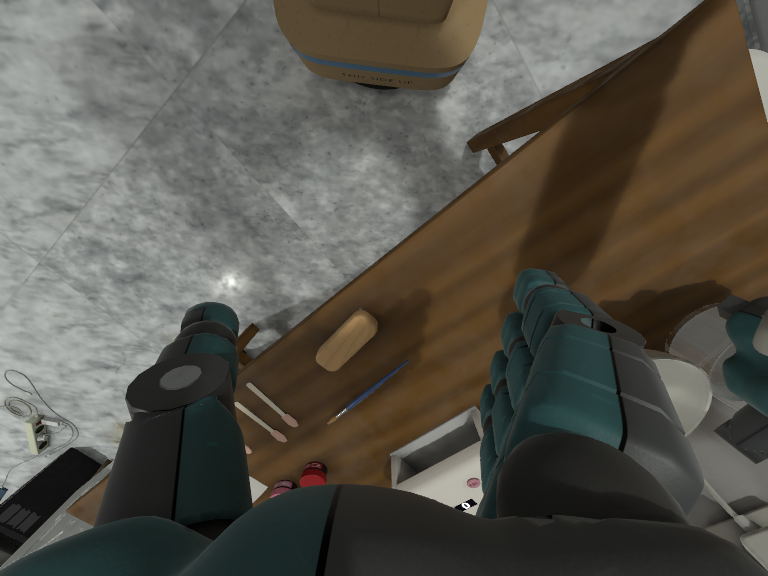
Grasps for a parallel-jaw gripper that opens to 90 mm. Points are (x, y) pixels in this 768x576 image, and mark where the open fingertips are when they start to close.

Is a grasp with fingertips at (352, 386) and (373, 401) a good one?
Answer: Yes

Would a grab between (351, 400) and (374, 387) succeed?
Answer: No

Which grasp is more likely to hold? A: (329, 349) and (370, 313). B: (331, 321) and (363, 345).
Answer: B

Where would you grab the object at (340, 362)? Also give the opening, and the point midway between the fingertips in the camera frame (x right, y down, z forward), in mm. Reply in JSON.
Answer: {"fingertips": [[328, 309], [368, 354]], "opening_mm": 86, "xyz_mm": [-48, 61, 365]}

